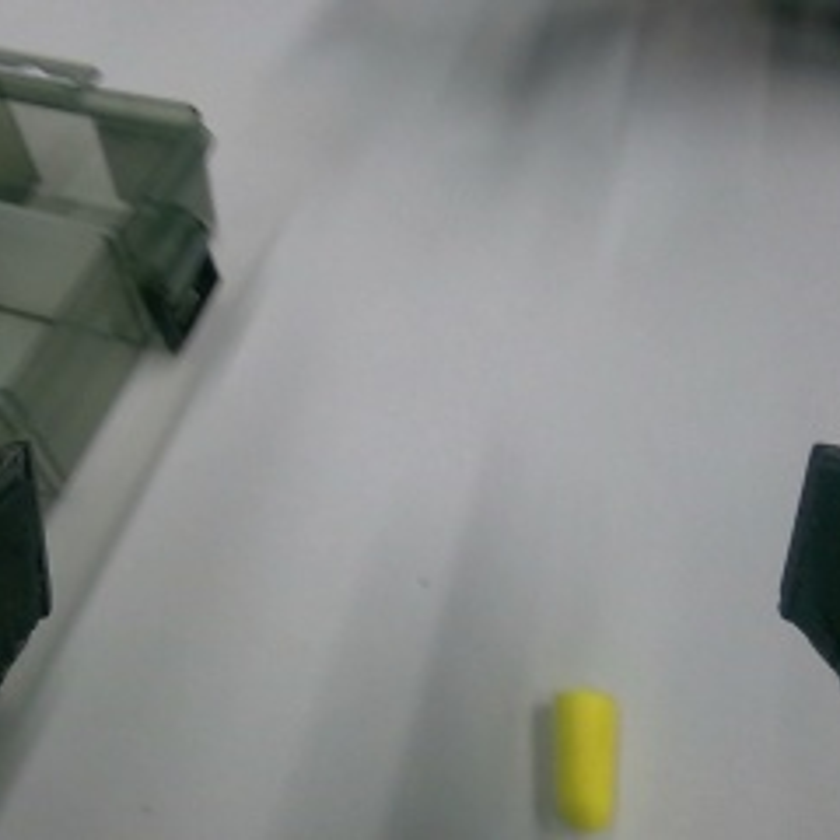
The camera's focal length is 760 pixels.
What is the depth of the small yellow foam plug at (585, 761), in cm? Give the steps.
Real size ~ 1.1 cm
Opposite edges: (558, 761), (617, 761)
Size in the image = 617 - 558 = 59 px
Distance from the camera = focal length * real size / size in the image = 760 * 1.1 / 59 = 14.2 cm
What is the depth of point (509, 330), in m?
0.215
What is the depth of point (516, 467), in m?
0.191
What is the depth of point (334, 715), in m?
0.160
